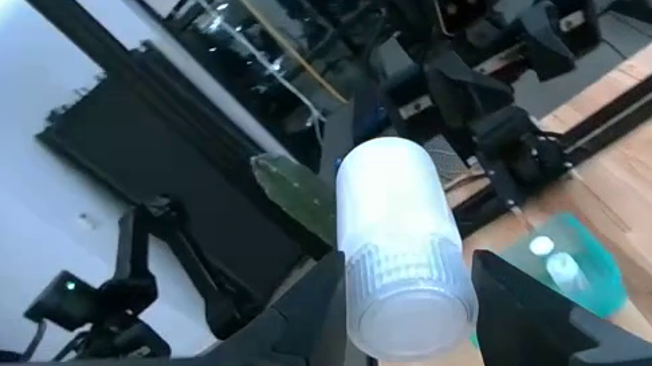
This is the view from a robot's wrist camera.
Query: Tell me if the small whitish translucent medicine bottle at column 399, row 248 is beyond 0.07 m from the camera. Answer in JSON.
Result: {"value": true}
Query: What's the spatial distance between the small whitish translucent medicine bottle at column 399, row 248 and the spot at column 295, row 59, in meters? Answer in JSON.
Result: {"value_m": 3.71}
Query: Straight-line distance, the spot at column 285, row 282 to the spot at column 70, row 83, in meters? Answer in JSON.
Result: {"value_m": 1.99}
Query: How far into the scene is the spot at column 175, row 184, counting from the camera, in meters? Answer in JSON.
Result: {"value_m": 3.04}
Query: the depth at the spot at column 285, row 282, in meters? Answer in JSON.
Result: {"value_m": 3.22}
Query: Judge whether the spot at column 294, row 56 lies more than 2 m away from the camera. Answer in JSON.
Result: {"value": true}
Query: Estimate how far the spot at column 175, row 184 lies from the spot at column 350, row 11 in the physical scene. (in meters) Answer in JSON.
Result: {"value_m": 1.96}
